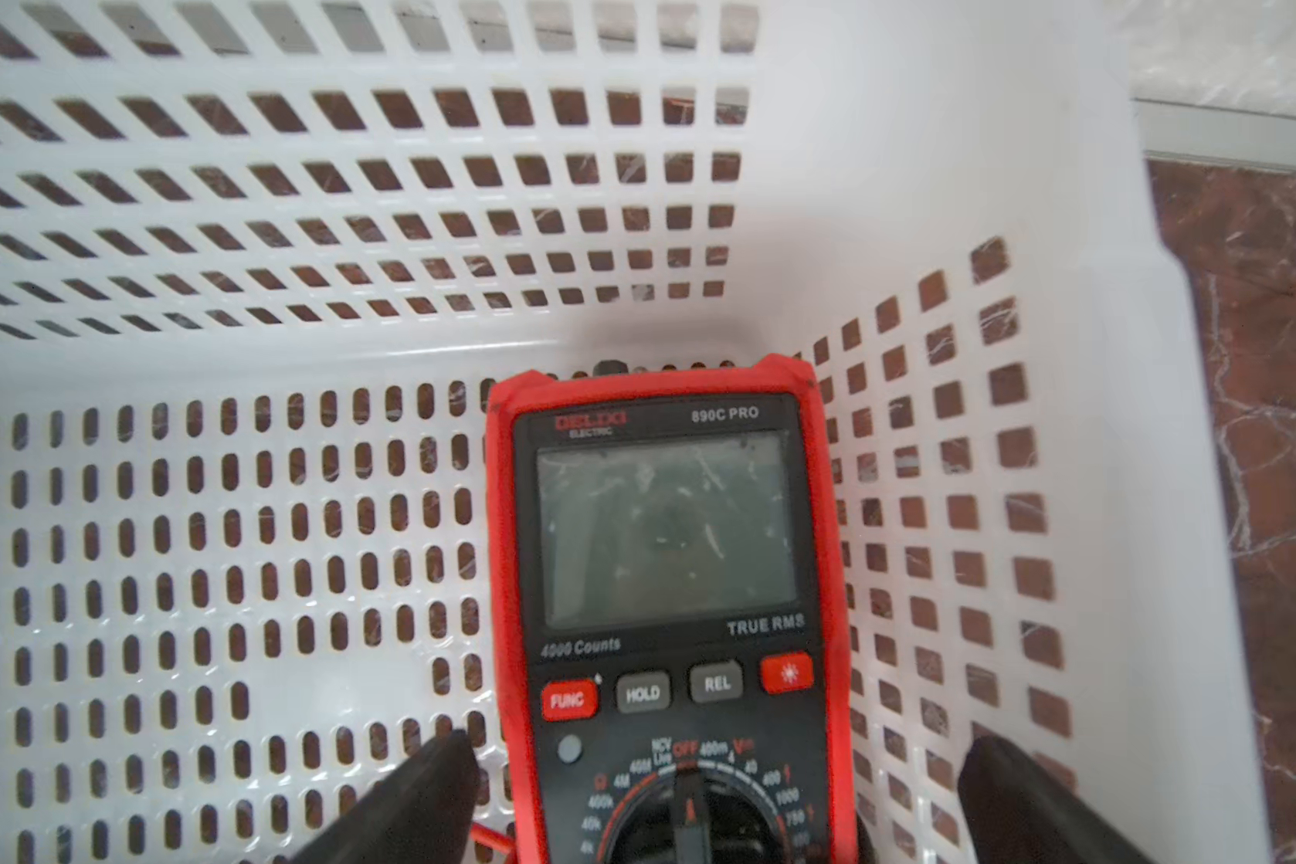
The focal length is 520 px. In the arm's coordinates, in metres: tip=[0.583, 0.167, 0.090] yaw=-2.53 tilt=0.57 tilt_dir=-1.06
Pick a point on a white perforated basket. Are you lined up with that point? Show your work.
White perforated basket: at (327, 211)
Where the gripper would land: (711, 719)
Gap right in the image: about -0.090 m
Gap up in the image: about 0.106 m
Image right, in the arm's axes = (cos(yaw), sin(yaw)) = (cos(-2.53), sin(-2.53)) = (-0.819, -0.574)
Image up, in the arm's axes = (-sin(yaw), cos(yaw)) = (0.574, -0.819)
Move = gap right * image right + gap up * image up = -0.090 * (-0.819, -0.574) + 0.106 * (0.574, -0.819) = (0.135, -0.035) m
Goal = tip + move = (0.583, 0.167) + (0.135, -0.035) = (0.718, 0.132) m
Distance to move = sqrt(0.135^2 + (-0.035)^2) = 0.139 m
Lined up (within 0.02 m)? 0.139 >= 0.02, so no
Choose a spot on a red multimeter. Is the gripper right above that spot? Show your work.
Red multimeter: at (667, 601)
Where the gripper would land: (711, 719)
Gap right in the image: about -0.010 m
Gap up in the image: about 0.024 m
Image right, in the arm's axes = (cos(yaw), sin(yaw)) = (cos(-2.53), sin(-2.53)) = (-0.819, -0.574)
Image up, in the arm's axes = (-sin(yaw), cos(yaw)) = (0.574, -0.819)
Move = gap right * image right + gap up * image up = -0.010 * (-0.819, -0.574) + 0.024 * (0.574, -0.819) = (0.022, -0.014) m
Goal = tip + move = (0.583, 0.167) + (0.022, -0.014) = (0.605, 0.153) m
Distance to move = sqrt(0.022^2 + (-0.014)^2) = 0.026 m
Lined up (within 0.02 m)? 0.026 >= 0.02, so no
